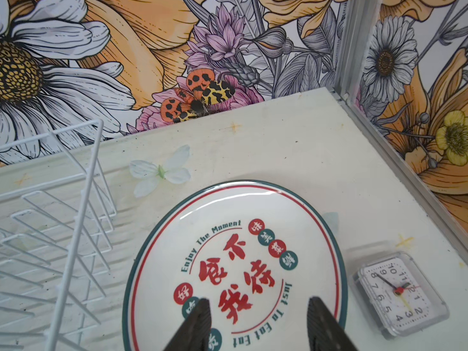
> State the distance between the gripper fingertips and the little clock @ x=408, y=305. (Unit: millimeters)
172 mm.
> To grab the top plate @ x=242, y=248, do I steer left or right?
Left.
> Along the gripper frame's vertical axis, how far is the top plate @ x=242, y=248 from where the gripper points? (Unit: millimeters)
69 mm down.
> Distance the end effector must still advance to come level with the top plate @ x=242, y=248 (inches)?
4.5 in.
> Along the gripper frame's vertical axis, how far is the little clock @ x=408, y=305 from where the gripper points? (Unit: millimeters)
86 mm down.
